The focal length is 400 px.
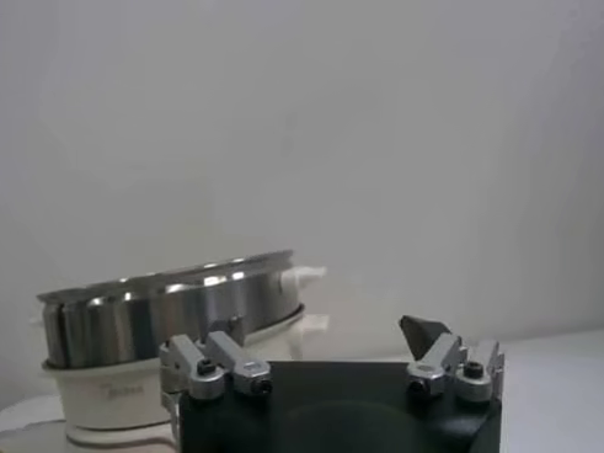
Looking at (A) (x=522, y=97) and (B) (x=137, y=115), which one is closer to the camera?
(A) (x=522, y=97)

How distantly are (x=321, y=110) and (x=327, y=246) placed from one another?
0.26m

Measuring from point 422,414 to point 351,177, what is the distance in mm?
636

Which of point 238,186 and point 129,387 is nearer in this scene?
point 129,387

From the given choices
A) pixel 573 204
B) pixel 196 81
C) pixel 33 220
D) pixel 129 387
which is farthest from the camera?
pixel 33 220

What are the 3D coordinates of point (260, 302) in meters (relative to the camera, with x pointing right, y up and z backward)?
(-0.041, -0.074, -0.396)

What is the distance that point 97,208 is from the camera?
86.6 cm

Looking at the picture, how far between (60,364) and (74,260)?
58.7 cm

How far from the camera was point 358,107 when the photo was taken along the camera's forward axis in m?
0.75

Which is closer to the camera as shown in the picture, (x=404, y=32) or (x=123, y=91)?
(x=404, y=32)

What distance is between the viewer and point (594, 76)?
667mm

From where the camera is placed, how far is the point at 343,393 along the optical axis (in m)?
0.15

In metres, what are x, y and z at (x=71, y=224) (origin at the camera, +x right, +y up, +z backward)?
(-0.501, 0.004, -0.880)

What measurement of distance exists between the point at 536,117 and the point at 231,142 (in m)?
0.56

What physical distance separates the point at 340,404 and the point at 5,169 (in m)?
1.04

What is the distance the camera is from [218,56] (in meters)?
0.79

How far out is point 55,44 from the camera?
0.86 metres

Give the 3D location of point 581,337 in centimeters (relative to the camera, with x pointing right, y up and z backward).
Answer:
(46.0, -18.3, -65.1)

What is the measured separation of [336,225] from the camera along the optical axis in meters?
0.76

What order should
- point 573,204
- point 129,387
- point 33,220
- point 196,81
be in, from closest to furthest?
point 129,387, point 573,204, point 196,81, point 33,220

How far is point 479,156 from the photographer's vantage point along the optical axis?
2.315 ft

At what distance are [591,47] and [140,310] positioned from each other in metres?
0.80

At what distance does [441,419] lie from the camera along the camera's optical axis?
0.432ft
